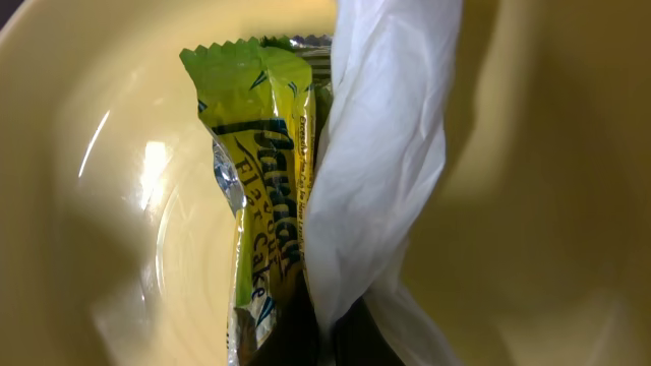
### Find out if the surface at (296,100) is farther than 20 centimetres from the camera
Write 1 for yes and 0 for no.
0

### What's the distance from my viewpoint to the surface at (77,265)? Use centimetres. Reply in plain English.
The camera sees the surface at (77,265) at a depth of 9.9 centimetres.

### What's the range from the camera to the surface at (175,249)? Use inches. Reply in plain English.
The distance from the camera to the surface at (175,249) is 3.9 inches.

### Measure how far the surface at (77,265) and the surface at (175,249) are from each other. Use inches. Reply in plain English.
Measured in 3D, the distance from the surface at (77,265) to the surface at (175,249) is 1.2 inches.

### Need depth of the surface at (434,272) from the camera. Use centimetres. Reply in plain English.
Measured from the camera, the surface at (434,272) is 10.0 centimetres away.

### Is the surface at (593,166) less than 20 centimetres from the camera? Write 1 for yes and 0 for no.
1

